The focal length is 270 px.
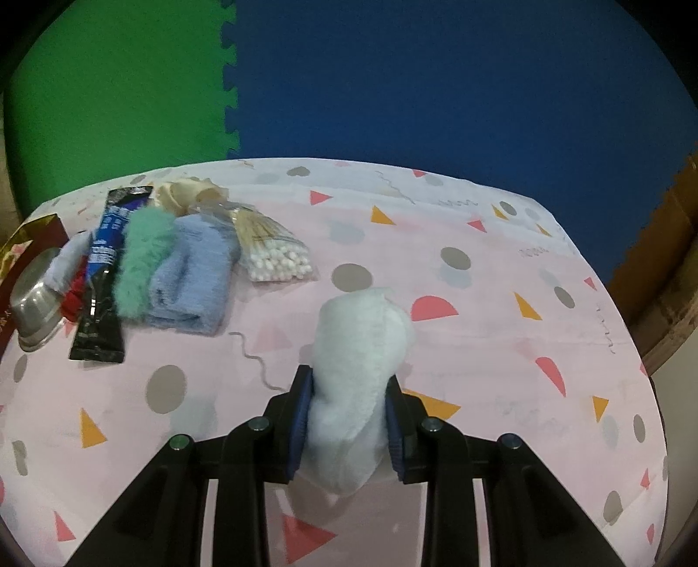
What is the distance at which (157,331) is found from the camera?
154 mm

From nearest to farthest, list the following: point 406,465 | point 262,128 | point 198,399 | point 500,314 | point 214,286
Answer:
1. point 406,465
2. point 198,399
3. point 214,286
4. point 500,314
5. point 262,128

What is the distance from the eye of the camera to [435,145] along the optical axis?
0.34 metres

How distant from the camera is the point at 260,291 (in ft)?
0.62

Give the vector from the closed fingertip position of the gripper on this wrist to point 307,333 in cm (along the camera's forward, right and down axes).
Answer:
(4.0, -2.5, -1.6)

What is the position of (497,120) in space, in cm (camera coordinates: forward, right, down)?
(29.8, 23.9, -28.2)

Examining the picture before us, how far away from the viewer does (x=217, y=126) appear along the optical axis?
323mm

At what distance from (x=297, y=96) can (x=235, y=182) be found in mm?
160

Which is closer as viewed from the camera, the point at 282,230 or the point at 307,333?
the point at 307,333

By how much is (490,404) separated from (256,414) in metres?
0.14

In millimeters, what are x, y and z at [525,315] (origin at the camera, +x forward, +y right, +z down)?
(196, 158, 13)

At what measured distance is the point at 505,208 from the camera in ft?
1.11

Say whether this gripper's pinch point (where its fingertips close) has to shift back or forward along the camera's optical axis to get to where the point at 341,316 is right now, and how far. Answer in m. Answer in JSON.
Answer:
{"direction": "back", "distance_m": 0.021}

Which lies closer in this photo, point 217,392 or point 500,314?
point 217,392

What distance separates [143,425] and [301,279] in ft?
0.50

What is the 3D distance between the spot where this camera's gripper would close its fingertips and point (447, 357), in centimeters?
7.5

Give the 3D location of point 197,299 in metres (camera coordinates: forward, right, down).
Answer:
(0.144, -0.088, -0.001)

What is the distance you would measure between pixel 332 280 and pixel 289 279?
32 millimetres

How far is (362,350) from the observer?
0.318 feet

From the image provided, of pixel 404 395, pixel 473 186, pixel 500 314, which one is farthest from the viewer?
pixel 473 186

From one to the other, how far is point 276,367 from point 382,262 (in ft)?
0.40

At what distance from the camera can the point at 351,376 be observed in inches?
3.76

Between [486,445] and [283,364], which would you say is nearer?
[486,445]

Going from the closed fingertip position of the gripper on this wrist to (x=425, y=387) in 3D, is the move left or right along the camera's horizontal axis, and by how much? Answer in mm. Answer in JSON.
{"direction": "right", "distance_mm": 48}

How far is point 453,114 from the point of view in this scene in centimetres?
30.4

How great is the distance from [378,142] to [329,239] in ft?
0.73

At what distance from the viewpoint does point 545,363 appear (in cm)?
16.4
